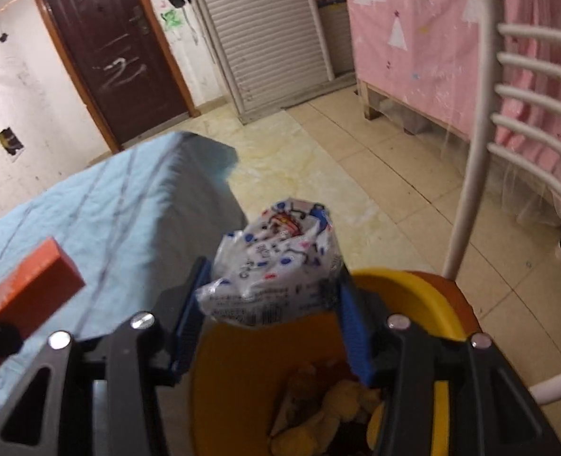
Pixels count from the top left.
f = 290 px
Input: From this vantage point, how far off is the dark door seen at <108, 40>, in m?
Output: 1.73m
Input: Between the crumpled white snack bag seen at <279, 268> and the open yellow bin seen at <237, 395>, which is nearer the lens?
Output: The crumpled white snack bag
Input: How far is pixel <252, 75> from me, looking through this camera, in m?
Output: 1.77m
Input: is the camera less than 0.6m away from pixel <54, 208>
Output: Yes
